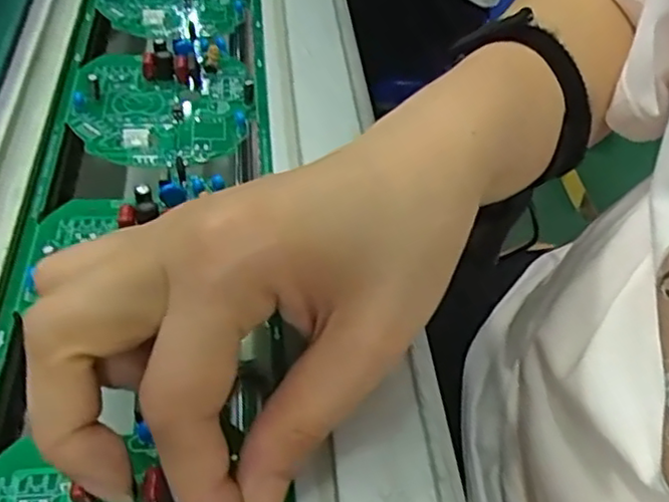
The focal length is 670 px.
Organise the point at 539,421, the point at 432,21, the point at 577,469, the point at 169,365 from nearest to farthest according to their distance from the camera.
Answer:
the point at 169,365
the point at 577,469
the point at 539,421
the point at 432,21

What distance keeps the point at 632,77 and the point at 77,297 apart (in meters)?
0.252

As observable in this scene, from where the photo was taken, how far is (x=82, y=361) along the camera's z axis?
0.541 ft

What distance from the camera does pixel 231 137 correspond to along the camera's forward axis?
304 mm

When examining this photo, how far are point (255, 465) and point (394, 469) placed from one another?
42mm

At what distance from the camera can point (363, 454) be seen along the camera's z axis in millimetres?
195

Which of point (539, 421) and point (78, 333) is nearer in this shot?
point (78, 333)

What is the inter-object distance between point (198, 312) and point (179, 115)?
0.169 meters

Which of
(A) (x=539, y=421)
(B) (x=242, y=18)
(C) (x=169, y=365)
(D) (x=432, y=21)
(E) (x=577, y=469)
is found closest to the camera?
(C) (x=169, y=365)

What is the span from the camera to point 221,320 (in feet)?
0.528

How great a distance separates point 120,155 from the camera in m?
0.289

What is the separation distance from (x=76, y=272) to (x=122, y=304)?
17 millimetres

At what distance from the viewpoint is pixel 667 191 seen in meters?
0.248

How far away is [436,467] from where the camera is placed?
0.194m

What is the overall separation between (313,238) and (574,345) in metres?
0.137

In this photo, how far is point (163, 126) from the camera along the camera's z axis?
0.301 metres

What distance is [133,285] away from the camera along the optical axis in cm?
17.0

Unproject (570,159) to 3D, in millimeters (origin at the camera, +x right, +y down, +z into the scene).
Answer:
(105, -41, 301)

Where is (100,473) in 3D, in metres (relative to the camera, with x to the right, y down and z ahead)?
(-0.058, 0.055, 0.167)

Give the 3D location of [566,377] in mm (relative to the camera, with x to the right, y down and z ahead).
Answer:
(87, 47, 254)

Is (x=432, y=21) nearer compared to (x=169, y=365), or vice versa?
(x=169, y=365)

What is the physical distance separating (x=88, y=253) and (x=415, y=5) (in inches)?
35.84

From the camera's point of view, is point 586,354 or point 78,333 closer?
point 78,333
